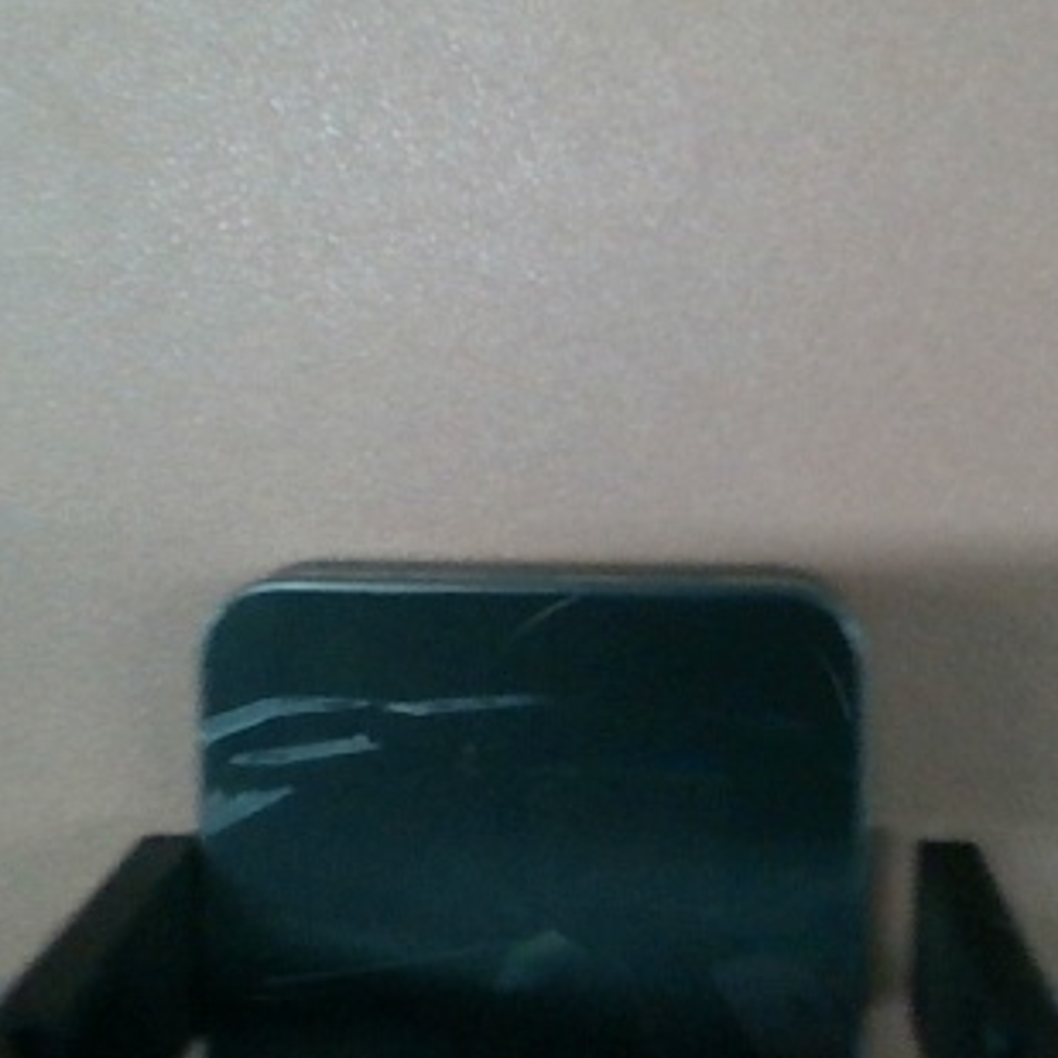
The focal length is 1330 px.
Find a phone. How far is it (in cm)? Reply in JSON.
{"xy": [535, 840], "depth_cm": 13.7}
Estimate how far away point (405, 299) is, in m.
0.154
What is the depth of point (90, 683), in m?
0.156
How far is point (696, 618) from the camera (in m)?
0.136
